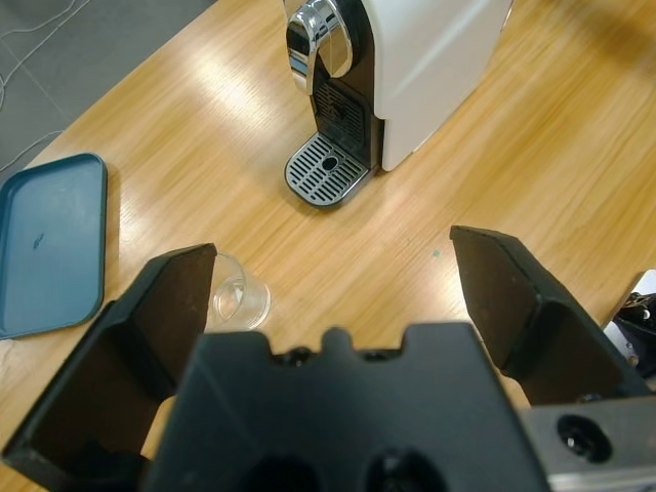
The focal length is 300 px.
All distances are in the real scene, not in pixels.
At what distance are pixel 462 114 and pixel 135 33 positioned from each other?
1.96 m

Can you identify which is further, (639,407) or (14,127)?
(14,127)

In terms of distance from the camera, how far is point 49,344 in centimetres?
36.0

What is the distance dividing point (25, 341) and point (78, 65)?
74.73 inches

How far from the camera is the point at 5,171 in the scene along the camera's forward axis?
1409 mm

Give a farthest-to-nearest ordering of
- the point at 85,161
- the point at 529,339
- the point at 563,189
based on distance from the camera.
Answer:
the point at 85,161 > the point at 563,189 > the point at 529,339

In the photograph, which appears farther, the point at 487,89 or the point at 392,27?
the point at 487,89

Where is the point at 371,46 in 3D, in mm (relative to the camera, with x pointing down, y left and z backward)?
(-153, -26, -212)

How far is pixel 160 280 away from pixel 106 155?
0.47m

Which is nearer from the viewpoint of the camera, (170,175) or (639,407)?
(639,407)

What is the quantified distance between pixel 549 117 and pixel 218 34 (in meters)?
0.49

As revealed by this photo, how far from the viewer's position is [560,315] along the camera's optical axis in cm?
7.2

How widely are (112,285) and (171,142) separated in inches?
8.09

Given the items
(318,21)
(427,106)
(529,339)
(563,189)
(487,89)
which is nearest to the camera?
(529,339)

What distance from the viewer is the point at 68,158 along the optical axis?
1.376 feet

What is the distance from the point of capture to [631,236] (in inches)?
12.61

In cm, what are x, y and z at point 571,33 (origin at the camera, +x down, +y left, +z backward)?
(-31.4, -32.0, -39.7)

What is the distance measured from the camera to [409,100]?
0.910ft

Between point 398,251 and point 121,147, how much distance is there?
0.41m

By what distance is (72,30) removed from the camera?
1.63 metres

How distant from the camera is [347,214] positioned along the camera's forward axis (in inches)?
14.31

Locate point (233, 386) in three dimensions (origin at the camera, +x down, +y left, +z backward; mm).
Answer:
(20, 16, -49)

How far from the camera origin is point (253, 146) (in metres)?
0.40
